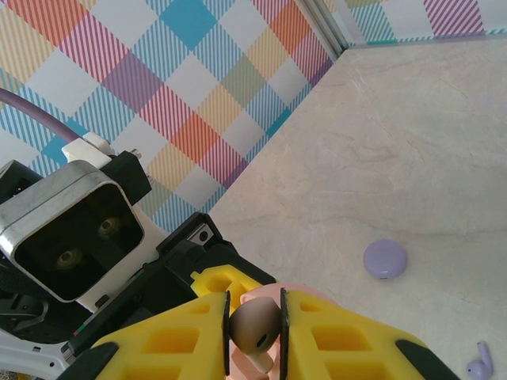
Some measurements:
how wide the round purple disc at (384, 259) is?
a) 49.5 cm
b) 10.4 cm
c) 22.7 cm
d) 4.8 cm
d
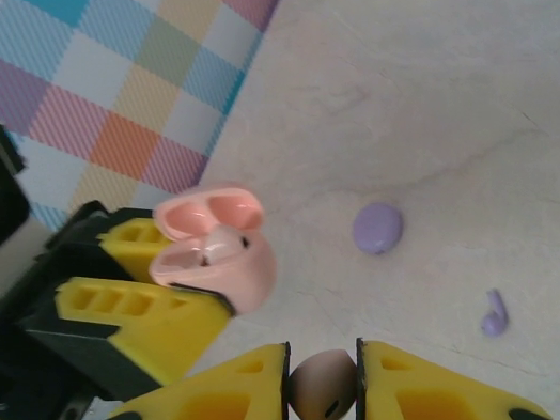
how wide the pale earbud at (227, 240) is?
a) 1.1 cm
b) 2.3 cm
a
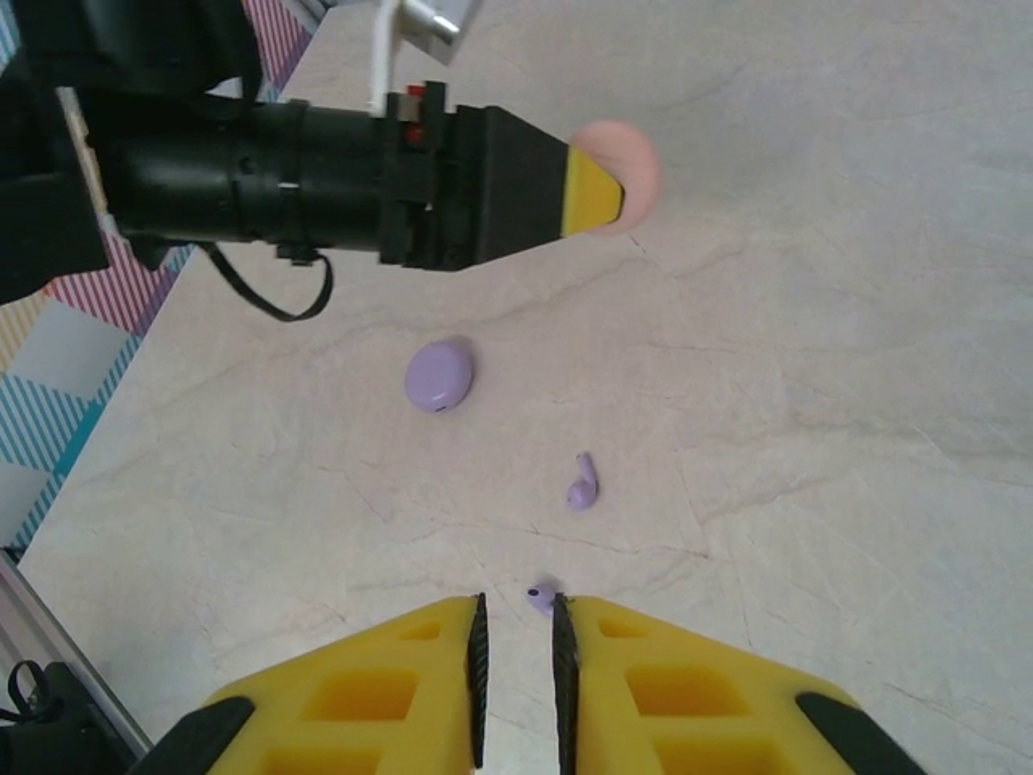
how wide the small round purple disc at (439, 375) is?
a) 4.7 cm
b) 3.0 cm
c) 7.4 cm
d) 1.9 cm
a
